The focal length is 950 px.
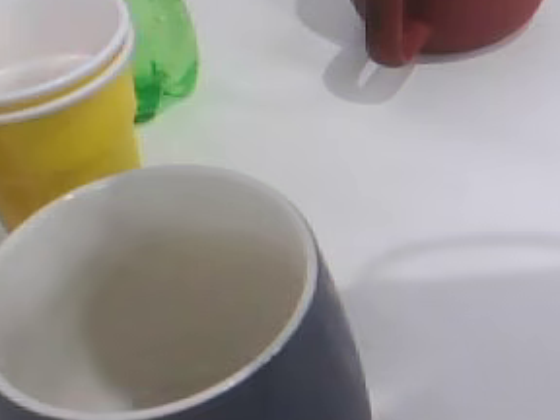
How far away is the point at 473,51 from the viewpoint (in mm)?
414

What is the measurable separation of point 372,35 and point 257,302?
0.194 meters

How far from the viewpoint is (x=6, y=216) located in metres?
0.324

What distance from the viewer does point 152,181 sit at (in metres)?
0.238

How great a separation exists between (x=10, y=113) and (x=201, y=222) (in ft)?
0.255

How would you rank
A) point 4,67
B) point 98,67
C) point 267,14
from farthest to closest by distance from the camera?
point 267,14 > point 4,67 > point 98,67

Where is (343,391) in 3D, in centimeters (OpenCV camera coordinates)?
(1.4, 4.0, 20.6)

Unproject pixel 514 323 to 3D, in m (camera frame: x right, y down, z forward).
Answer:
(0.073, 0.035, 0.295)

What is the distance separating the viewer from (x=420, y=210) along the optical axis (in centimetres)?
34.1

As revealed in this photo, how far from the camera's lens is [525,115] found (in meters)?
0.375

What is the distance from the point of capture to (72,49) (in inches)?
13.14

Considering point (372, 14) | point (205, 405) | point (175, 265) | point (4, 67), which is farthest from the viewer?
point (372, 14)

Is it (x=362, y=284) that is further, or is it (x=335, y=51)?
(x=335, y=51)

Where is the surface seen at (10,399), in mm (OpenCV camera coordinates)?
(-53, 37, 189)

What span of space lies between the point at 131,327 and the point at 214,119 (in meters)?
0.161

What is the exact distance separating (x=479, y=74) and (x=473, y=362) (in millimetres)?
156

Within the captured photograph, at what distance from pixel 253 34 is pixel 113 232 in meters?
0.226

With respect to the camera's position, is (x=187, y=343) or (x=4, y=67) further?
(x=4, y=67)

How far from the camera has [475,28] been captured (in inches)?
15.91

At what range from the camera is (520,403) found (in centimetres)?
27.1

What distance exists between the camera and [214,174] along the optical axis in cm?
23.1

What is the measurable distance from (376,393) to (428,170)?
107mm
